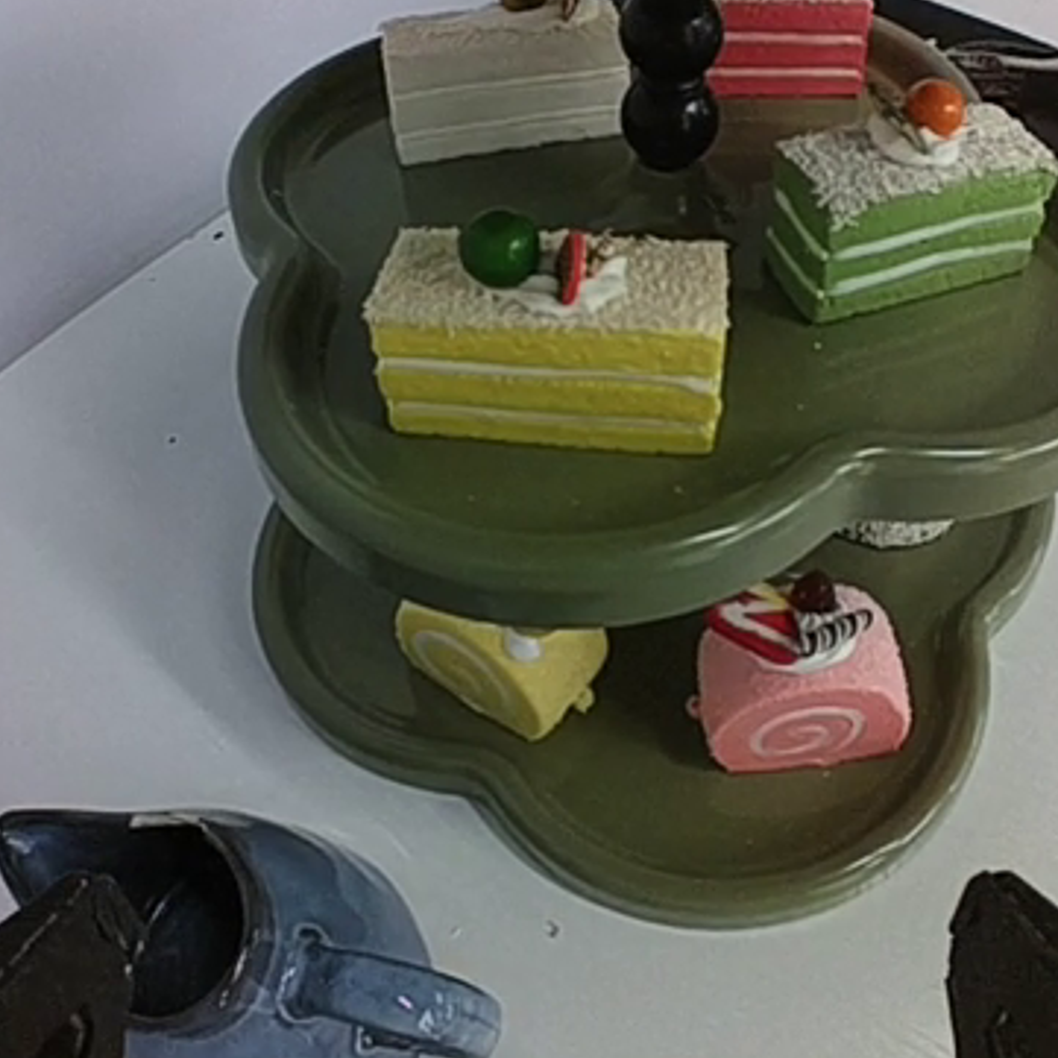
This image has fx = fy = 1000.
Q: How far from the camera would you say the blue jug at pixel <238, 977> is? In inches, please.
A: It's 7.0 inches away.
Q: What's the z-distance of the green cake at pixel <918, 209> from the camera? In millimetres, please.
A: Around 198 millimetres.
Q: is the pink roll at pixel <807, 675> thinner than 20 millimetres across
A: No
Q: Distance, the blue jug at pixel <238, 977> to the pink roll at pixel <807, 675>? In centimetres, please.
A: About 15.6 centimetres apart.
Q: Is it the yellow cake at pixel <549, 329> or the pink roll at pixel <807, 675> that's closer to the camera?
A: The closer one is the yellow cake.
